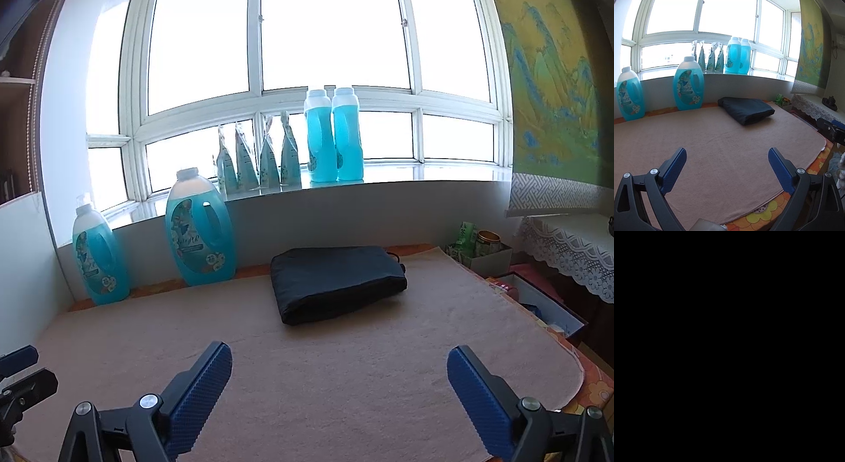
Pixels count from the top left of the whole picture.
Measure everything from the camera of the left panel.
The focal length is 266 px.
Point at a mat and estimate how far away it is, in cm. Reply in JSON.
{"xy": [379, 356], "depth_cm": 38.9}
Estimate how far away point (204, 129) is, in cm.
108.1
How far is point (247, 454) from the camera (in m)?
0.239
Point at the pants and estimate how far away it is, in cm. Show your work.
Location: (336, 282)
Opposite edges: (273, 291), (403, 264)
Size in pixels = sqrt((403 - 273)^2 + (291 - 264)^2) = 133 px
Real size: about 27.3 cm
Distance = focal length * real size / size in pixels = 266 * 27.3 / 133 = 54.6 cm
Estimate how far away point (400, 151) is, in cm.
147.4
